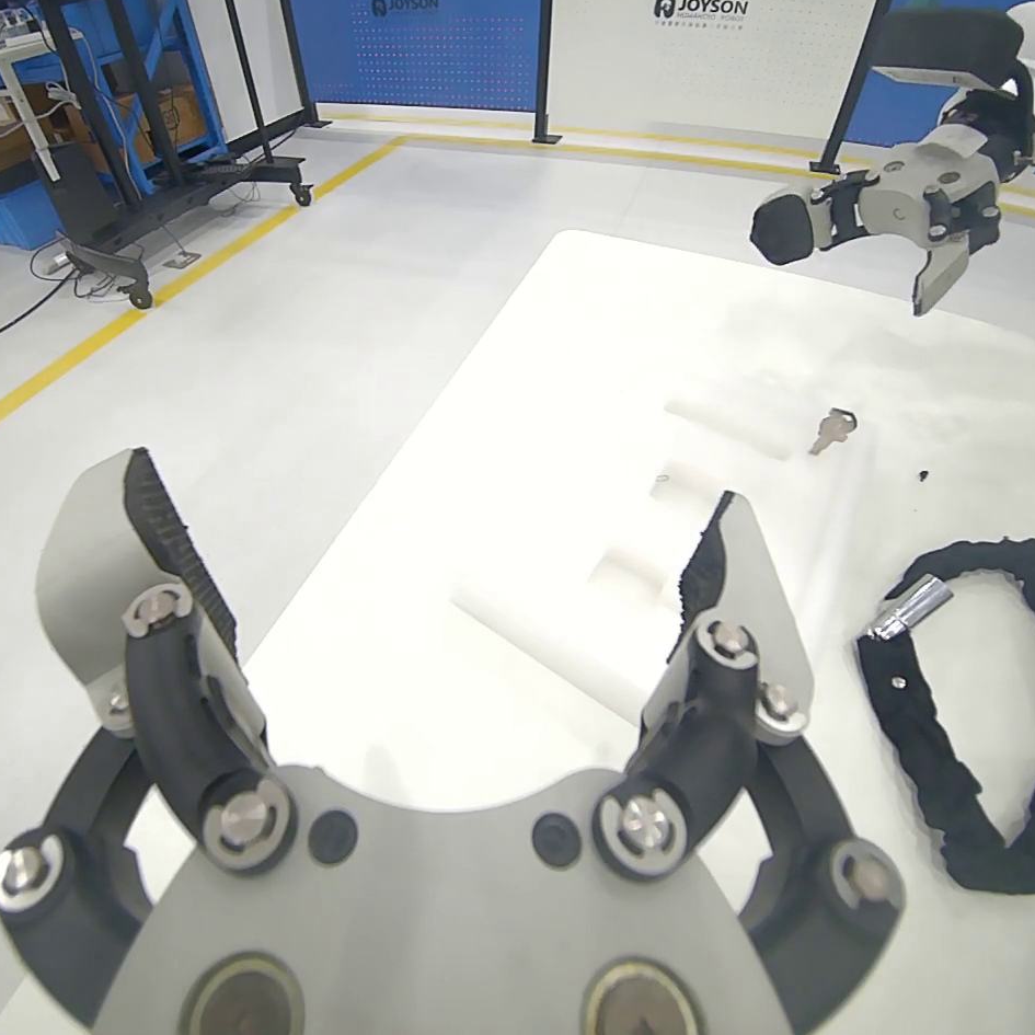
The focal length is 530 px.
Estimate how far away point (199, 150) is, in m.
2.554
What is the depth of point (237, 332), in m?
1.651
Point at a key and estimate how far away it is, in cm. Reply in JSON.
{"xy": [837, 425], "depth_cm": 39.4}
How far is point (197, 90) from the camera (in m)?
2.442
